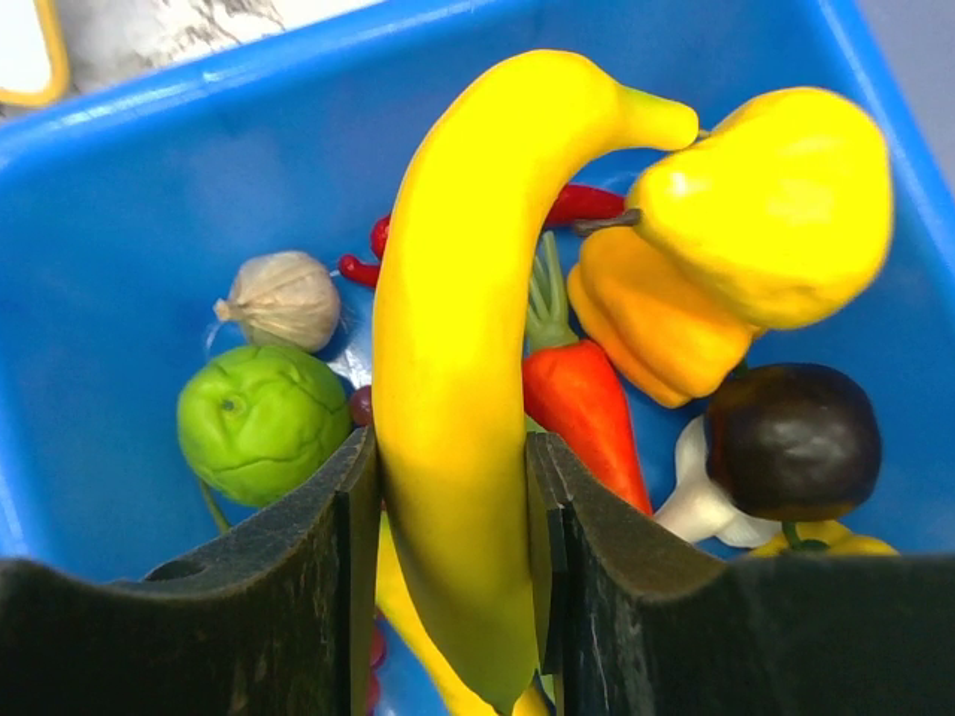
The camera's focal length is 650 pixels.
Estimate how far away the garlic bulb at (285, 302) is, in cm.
27.3
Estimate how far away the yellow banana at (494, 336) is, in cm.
14.7
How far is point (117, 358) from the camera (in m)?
0.244
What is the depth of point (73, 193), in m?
0.207
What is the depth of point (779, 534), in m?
0.278
